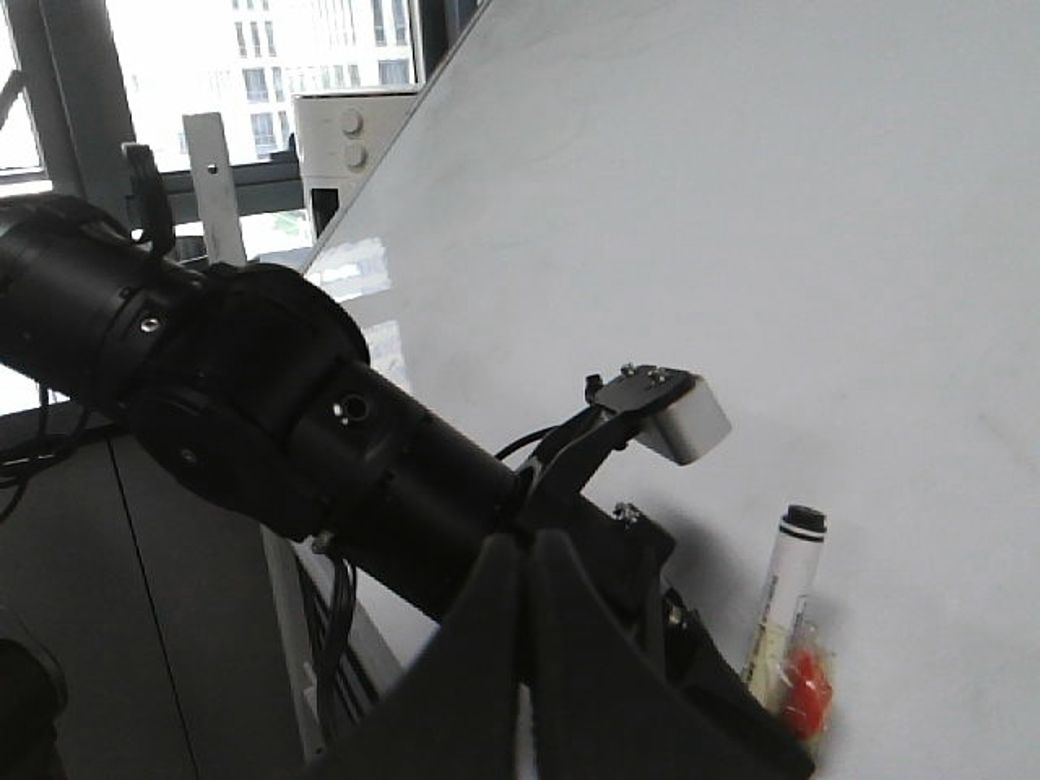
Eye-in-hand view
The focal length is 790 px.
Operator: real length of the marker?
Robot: 7.3 cm
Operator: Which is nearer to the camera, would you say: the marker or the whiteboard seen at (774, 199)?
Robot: the marker
